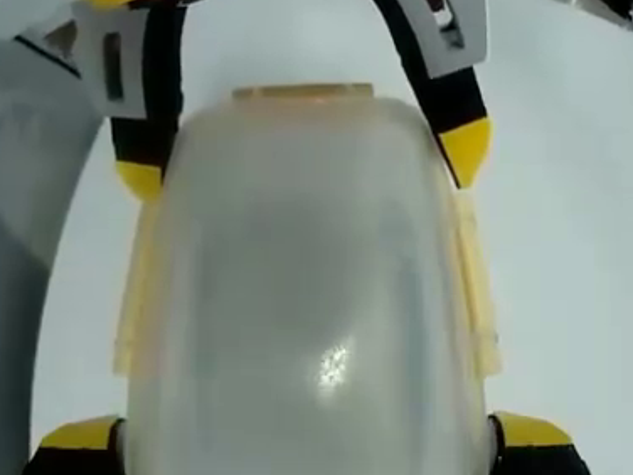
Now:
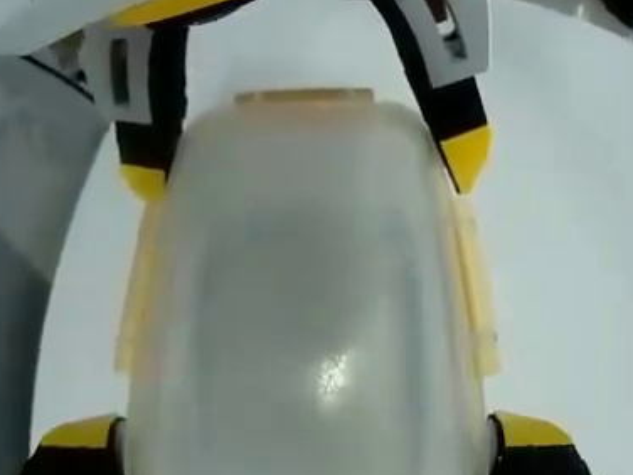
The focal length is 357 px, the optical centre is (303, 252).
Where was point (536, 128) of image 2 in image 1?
[531, 117]
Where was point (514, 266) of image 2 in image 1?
[511, 251]
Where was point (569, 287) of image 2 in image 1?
[567, 272]
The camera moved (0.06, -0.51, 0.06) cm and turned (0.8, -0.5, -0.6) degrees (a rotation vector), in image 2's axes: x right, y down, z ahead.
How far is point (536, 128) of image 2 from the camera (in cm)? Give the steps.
Match in image 1: (531, 117)
Lens distortion: too large to triangulate
Estimated depth ≈ 23.8 cm
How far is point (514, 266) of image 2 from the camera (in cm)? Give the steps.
Match in image 1: (511, 251)
Lens distortion: too large to triangulate
Estimated depth ≈ 18.7 cm
